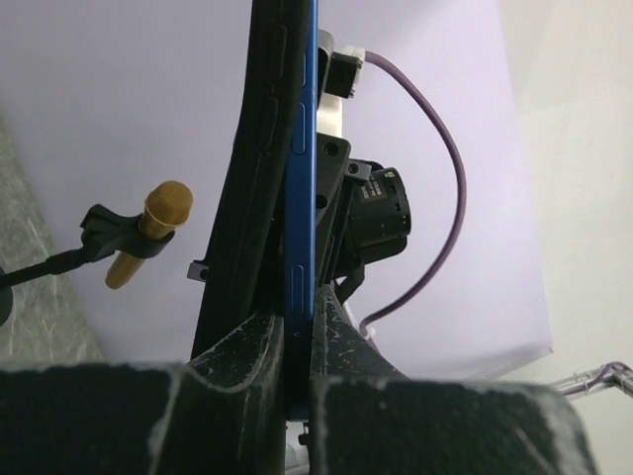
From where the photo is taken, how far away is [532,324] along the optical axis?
92.8cm

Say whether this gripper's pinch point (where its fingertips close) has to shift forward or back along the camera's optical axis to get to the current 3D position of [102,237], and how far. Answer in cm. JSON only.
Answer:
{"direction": "forward", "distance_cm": 32.0}

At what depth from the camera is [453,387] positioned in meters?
0.03

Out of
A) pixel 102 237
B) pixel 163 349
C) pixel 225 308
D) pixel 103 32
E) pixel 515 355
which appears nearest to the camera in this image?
pixel 225 308

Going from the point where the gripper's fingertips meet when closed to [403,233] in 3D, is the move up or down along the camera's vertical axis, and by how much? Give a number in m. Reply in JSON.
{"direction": "up", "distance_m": 0.022}

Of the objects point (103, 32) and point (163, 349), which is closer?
point (103, 32)

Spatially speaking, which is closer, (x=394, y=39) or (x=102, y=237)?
(x=102, y=237)

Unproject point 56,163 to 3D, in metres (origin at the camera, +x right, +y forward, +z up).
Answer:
(-0.452, 0.746, 0.128)

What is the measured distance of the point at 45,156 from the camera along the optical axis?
742mm

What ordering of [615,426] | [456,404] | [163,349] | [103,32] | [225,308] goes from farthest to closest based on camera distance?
[615,426]
[163,349]
[103,32]
[225,308]
[456,404]

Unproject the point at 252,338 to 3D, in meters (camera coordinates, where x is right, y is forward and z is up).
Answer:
(-0.014, 0.092, -0.022)

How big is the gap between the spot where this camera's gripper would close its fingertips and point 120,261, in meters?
0.48

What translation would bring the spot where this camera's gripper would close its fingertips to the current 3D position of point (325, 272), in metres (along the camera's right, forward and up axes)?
(0.009, 0.089, -0.001)

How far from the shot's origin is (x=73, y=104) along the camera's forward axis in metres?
0.73

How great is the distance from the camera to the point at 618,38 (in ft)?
2.74

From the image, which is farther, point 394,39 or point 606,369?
point 606,369

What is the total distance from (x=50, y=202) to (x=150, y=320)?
0.27 metres

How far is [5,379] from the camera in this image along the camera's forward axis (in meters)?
0.03

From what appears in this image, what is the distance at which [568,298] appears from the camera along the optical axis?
94.0 centimetres

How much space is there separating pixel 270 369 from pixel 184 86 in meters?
0.75

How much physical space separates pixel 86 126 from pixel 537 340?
100.9cm

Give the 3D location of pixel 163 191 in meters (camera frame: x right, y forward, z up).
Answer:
(-0.163, 0.459, 0.049)

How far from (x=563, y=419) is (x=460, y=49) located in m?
0.86

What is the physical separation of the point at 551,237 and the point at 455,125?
338 millimetres

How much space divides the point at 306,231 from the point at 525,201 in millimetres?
870

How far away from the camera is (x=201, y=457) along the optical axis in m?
0.04

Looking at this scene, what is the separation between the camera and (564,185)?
0.88 metres
